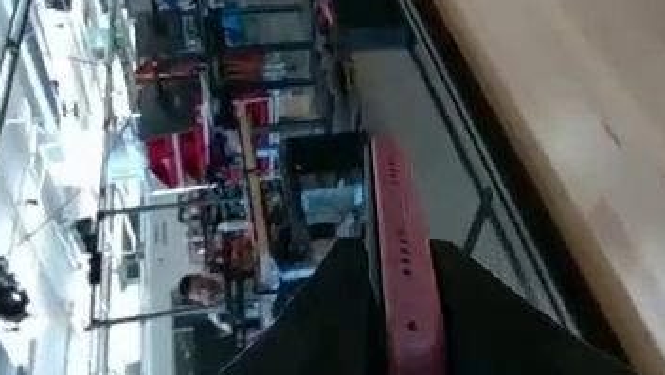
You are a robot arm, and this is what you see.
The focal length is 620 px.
What's the z-distance of pixel [421, 12] from the camera (mm)?
Answer:
581 millimeters
Estimate the extra distance from the camera to pixel [453, 84] compared with pixel [546, 80]. In mm, please.
Answer:
114 millimeters
I need to know which is nearer the camera, pixel [442, 44] or pixel [631, 89].
Answer:
Pixel [631, 89]
camera to pixel [601, 290] distance pls
In mm, please.
Answer:
373 millimeters
How far away from the viewer does pixel [453, 288] sit (mm)?
Answer:
83 millimeters
What is the direct line distance between pixel [546, 80] and pixel [453, 84] (mm)?
Answer:
121 millimeters
Tell me how far it is between pixel [421, 12] and pixel [453, 288]. In mm, please.
Answer:
534 millimeters
